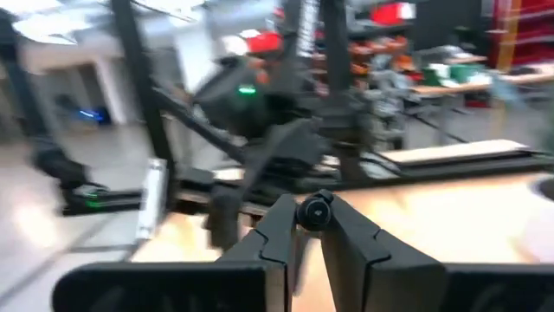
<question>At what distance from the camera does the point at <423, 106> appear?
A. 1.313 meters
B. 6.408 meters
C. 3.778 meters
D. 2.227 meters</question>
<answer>C.</answer>
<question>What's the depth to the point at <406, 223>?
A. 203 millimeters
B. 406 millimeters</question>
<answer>B.</answer>
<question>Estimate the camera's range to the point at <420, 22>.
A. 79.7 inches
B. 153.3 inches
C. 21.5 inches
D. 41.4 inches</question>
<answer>B.</answer>
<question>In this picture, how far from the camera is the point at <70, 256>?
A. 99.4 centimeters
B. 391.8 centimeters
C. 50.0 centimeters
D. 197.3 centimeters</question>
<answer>D.</answer>
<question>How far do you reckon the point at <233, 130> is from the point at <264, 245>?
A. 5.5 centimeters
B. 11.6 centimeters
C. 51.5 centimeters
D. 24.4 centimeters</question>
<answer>D.</answer>
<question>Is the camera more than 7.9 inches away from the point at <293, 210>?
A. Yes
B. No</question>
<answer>B.</answer>
